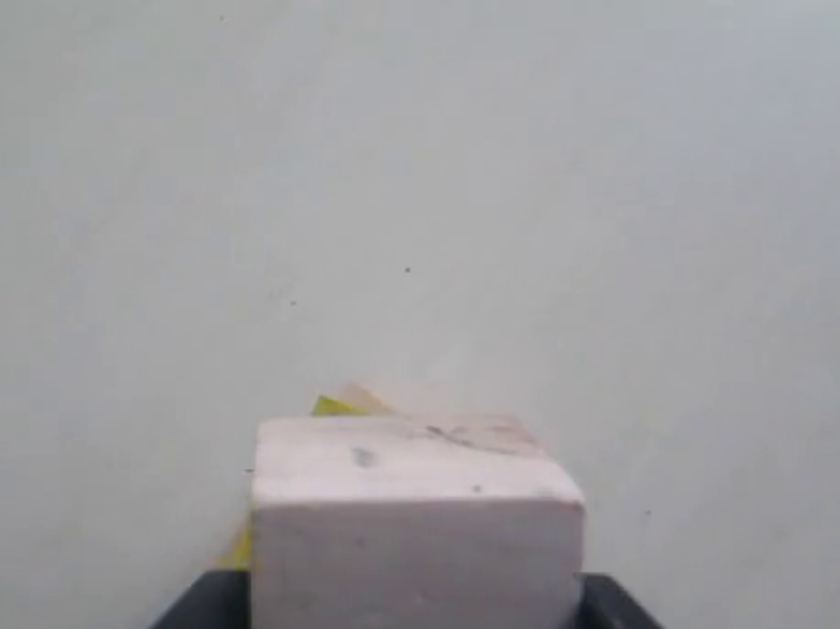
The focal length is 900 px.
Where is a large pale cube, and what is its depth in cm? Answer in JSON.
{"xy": [417, 541], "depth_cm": 10.6}
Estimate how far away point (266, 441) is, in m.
0.127
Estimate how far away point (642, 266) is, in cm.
37.5
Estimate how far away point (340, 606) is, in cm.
10.6
